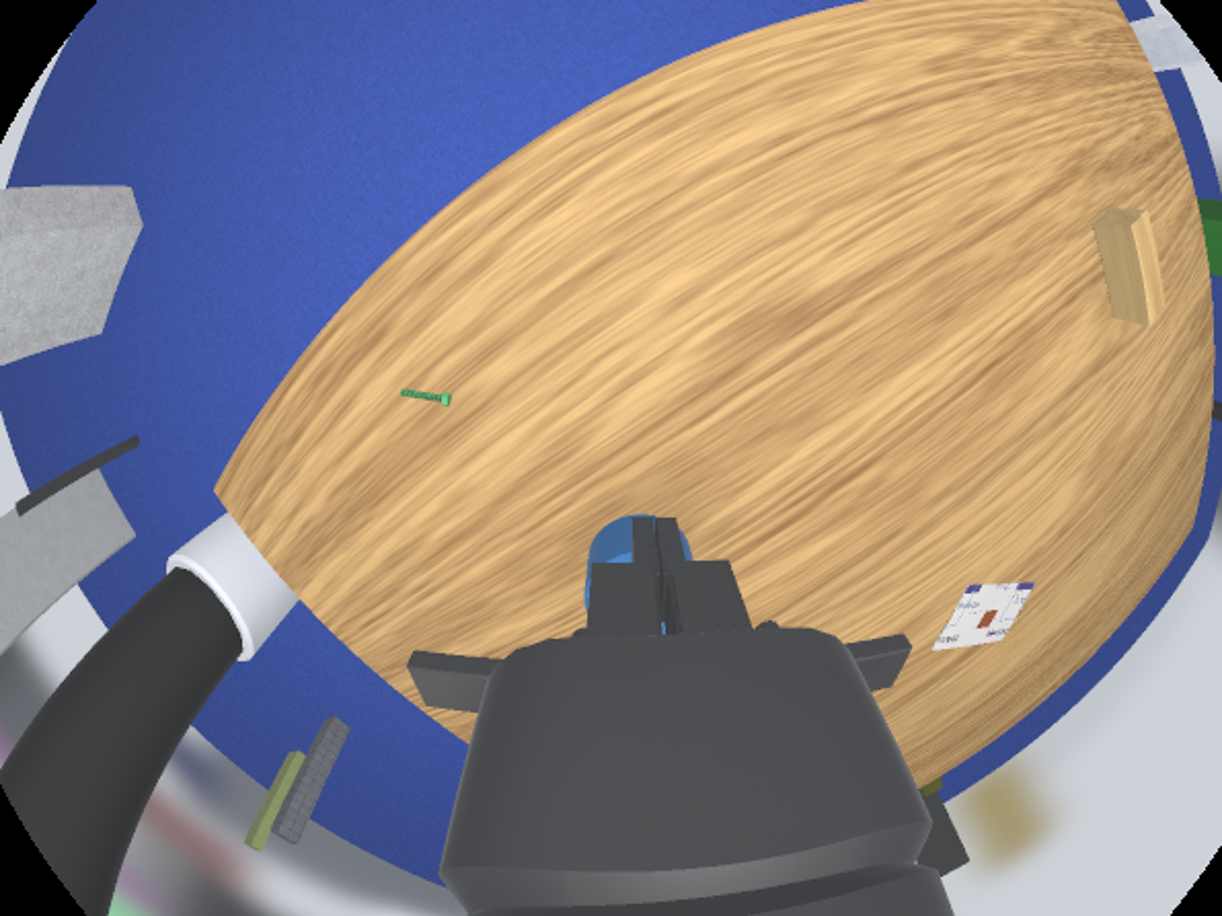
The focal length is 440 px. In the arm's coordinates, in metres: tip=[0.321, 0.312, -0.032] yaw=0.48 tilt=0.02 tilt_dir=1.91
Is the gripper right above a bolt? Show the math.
Bolt: pixel (428, 397)
Going straight down, the gripper lands at: (646, 492)
Gap right in the image ≈ -0.084 m
Gap up in the image ≈ 0.043 m
Image right, in the arm's axes = (cos(yaw), sin(yaw)) = (cos(0.48), sin(0.48)) = (0.887, 0.462)
Image up, in the arm's axes = (-sin(yaw), cos(yaw)) = (-0.462, 0.887)
Move = gap right * image right + gap up * image up = -0.084 * (0.887, 0.462) + 0.043 * (-0.462, 0.887) = (-0.094, -0.001) m
Goal = tip + move = (0.321, 0.312) + (-0.094, -0.001) = (0.227, 0.311) m
Distance to move = sqrt((-0.094)^2 + (-0.001)^2) = 0.094 m
Lined up (within 0.02 m)? 0.094 >= 0.02, so no
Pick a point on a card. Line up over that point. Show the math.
Card: pixel (984, 615)
Going straight down, the gripper lands at: (646, 492)
Gap right in the image ≈ 0.234 m
Gap up in the image ≈ -0.100 m
Image right, in the arm's axes = (cos(yaw), sin(yaw)) = (cos(0.48), sin(0.48)) = (0.887, 0.462)
Image up, in the arm's axes = (-sin(yaw), cos(yaw)) = (-0.462, 0.887)
Move = gap right * image right + gap up * image up = 0.234 * (0.887, 0.462) + (-0.100) * (-0.462, 0.887) = (0.254, 0.019) m
Goal = tip + move = (0.321, 0.312) + (0.254, 0.019) = (0.575, 0.331) m
Distance to move = sqrt(0.254^2 + 0.019^2) = 0.255 m
Lined up to begin with (within 0.02 m)? 0.255 >= 0.02, so no
